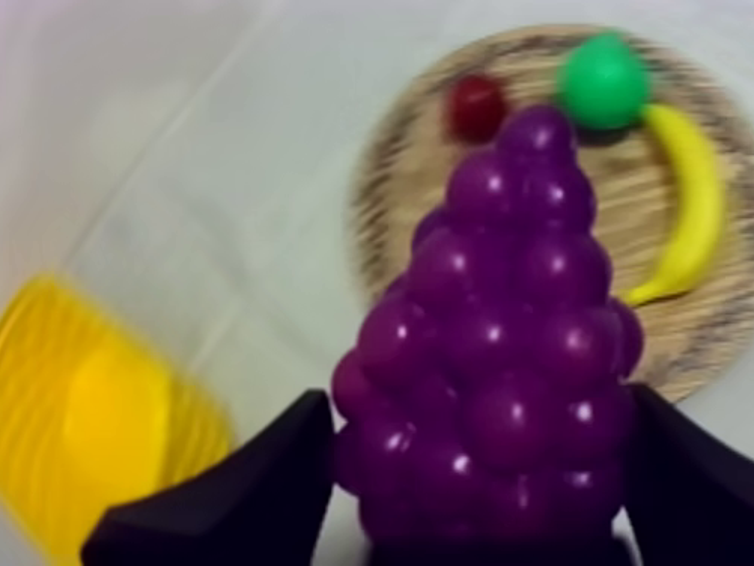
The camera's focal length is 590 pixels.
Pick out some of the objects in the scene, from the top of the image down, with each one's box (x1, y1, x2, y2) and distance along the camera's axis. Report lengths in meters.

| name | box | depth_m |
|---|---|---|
| green toy fruit | [558, 32, 652, 129] | 0.387 |
| red toy fruit | [445, 74, 507, 143] | 0.417 |
| yellow banana | [622, 104, 727, 306] | 0.367 |

